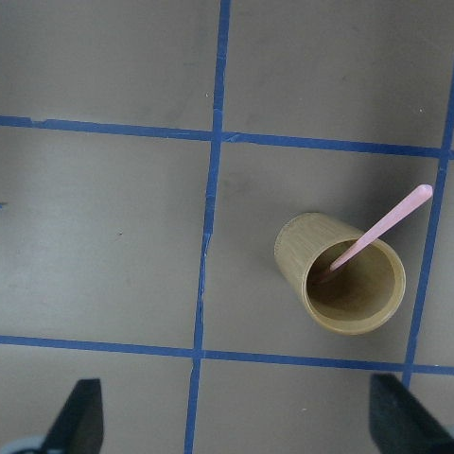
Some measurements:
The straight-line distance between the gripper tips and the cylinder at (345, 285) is thirty-one centimetres.
